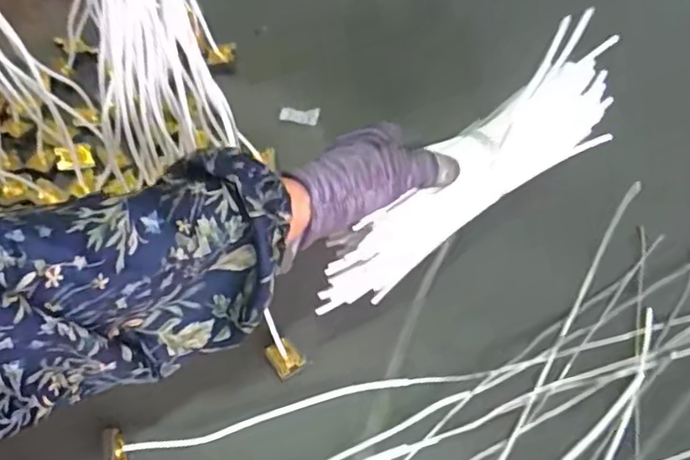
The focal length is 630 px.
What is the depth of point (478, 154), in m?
0.465
